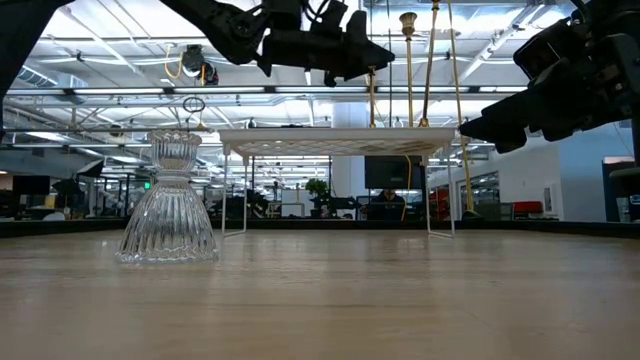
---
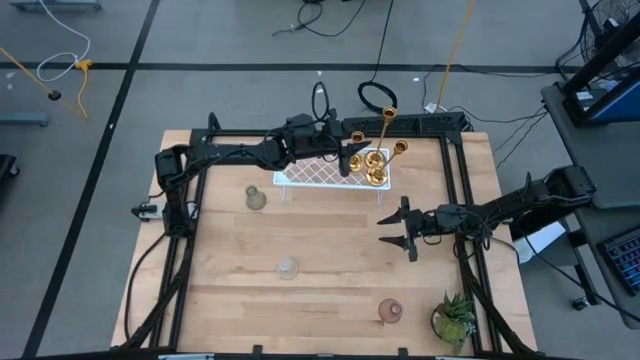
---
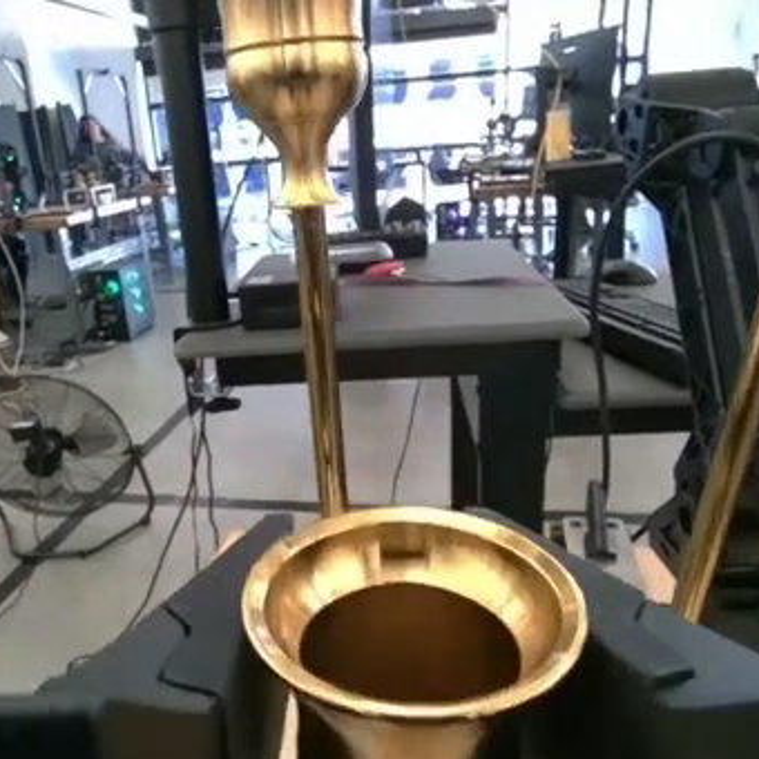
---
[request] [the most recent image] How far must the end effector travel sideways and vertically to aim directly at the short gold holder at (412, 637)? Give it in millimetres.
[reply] 3 millimetres right, 2 millimetres down
